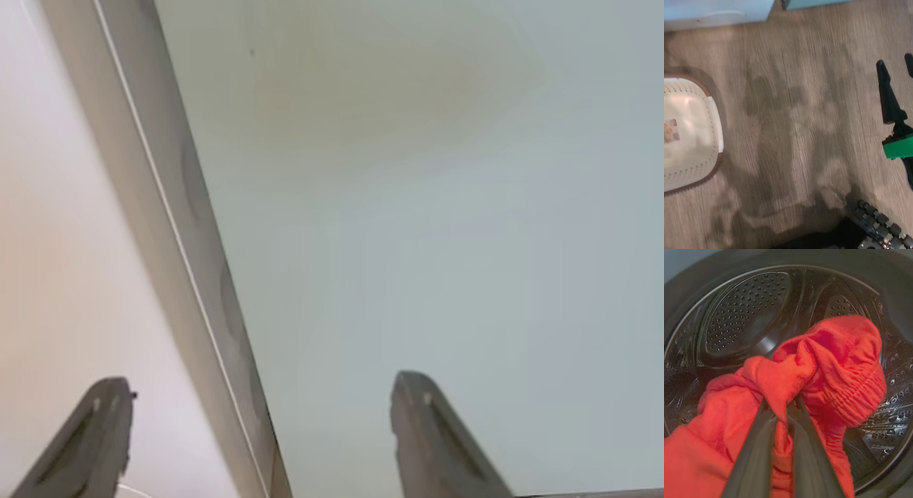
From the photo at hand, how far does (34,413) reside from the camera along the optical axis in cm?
36.5

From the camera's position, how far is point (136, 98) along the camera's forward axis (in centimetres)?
25.4

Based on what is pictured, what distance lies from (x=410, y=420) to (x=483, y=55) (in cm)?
18.5

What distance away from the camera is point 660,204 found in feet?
0.956

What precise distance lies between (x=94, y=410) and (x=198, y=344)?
258 mm

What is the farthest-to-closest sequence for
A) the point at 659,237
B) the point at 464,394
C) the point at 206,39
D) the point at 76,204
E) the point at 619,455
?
the point at 619,455 → the point at 464,394 → the point at 659,237 → the point at 76,204 → the point at 206,39

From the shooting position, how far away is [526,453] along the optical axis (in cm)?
40.7

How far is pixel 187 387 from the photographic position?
347 mm

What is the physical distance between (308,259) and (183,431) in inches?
5.95

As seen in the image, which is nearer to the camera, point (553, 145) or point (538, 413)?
point (553, 145)

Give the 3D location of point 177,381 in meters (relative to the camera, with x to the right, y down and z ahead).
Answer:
(-0.086, 0.074, 0.344)

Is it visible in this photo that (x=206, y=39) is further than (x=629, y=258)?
No

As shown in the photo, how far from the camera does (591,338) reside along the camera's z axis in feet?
1.125

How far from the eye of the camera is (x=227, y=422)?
392mm

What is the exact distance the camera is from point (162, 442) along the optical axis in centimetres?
38.2

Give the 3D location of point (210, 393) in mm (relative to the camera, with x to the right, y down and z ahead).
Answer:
(-71, 85, 365)

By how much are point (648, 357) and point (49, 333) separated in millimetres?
315

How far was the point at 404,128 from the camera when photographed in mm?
261

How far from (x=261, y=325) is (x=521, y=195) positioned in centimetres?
13.7

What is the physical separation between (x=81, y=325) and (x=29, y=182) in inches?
3.43

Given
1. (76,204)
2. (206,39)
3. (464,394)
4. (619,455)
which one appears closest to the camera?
(206,39)

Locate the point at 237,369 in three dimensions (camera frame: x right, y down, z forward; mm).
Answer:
(-57, 72, 373)

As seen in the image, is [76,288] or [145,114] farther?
[76,288]
